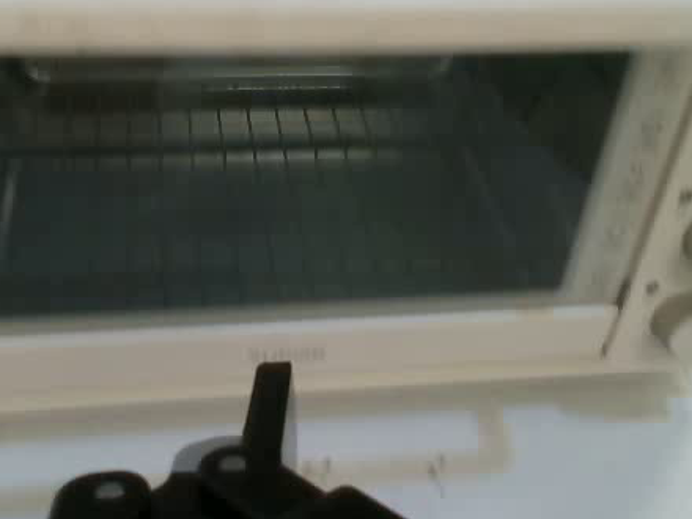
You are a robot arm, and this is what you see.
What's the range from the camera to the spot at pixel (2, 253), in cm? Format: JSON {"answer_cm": 49.3}
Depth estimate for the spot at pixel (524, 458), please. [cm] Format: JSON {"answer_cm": 59.5}
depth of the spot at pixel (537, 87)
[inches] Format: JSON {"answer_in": 19.0}
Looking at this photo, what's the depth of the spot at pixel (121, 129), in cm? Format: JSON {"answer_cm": 47.9}
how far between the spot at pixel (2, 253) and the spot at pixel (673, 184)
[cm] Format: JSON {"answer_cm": 35.1}
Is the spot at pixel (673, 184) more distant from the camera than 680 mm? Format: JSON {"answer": false}
